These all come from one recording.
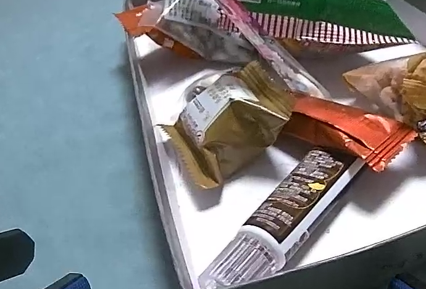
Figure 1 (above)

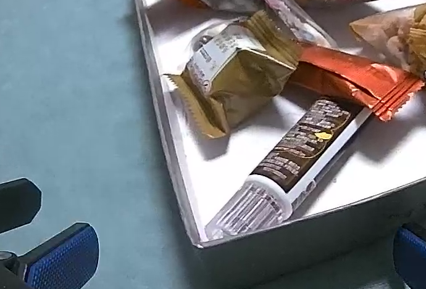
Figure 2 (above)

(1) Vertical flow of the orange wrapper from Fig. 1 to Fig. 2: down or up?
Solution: up
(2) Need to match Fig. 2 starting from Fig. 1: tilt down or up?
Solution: down
